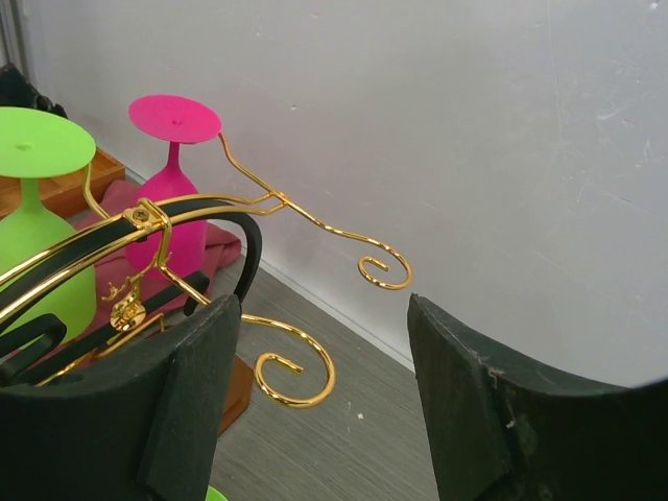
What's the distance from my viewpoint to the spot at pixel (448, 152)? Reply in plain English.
The camera is 427 mm from the spot at pixel (448, 152).
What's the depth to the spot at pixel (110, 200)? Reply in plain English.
566 mm or so.
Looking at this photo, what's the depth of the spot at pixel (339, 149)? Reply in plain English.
The spot at pixel (339, 149) sits about 484 mm away.
